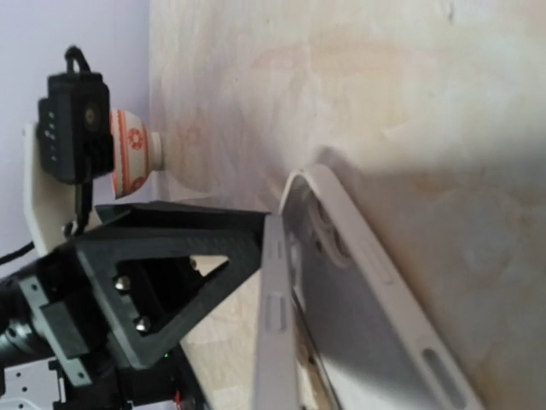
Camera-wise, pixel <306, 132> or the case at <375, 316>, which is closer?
The case at <375, 316>, it seems.
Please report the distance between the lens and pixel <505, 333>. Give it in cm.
9.9 centimeters, roughly.
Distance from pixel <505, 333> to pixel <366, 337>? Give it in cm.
Looks like 6.2 centimeters.
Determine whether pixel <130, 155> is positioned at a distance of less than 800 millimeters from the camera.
yep
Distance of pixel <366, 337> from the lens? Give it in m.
Looks like 0.154 meters.
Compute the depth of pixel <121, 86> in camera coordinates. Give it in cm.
Around 61.6 centimeters.
